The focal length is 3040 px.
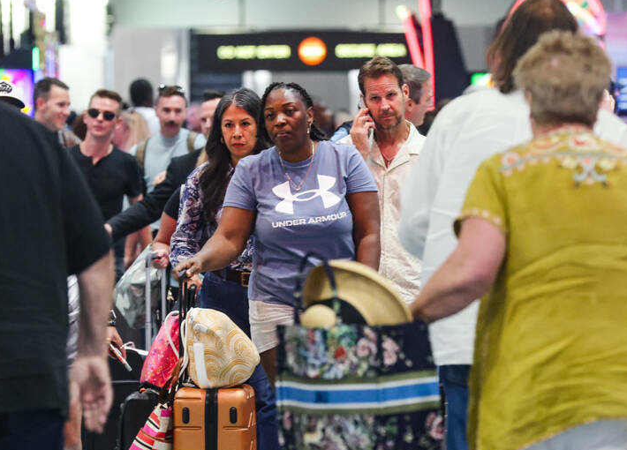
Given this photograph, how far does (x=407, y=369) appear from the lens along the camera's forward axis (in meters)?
6.67

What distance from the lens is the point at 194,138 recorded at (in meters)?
19.2

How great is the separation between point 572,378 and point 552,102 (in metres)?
0.67

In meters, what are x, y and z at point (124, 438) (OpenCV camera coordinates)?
(-0.79, 0.89, 12.60)

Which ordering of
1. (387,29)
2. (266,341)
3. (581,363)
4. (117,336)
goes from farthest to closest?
(387,29), (117,336), (266,341), (581,363)

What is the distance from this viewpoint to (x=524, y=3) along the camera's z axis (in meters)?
7.86

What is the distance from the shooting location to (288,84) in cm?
1201

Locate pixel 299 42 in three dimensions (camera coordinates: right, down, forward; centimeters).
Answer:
(-20, -271, 4522)

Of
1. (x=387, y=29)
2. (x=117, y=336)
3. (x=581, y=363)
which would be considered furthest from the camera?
(x=387, y=29)

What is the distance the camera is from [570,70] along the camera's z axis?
6.60 m

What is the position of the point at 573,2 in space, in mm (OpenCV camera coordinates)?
(2903, -2489, 33902)

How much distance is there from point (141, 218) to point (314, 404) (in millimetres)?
8235

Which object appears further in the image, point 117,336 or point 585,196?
point 117,336

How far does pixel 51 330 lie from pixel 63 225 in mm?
352

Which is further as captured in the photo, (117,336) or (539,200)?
(117,336)

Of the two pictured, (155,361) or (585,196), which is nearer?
(585,196)

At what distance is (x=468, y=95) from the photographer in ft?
26.0

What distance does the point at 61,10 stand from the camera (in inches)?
1731

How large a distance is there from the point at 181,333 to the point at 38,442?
5196 millimetres

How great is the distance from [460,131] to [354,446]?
4.25 feet

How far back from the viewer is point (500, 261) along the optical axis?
255 inches

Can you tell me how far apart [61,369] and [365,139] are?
5594 millimetres

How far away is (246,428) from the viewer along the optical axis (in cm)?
1149
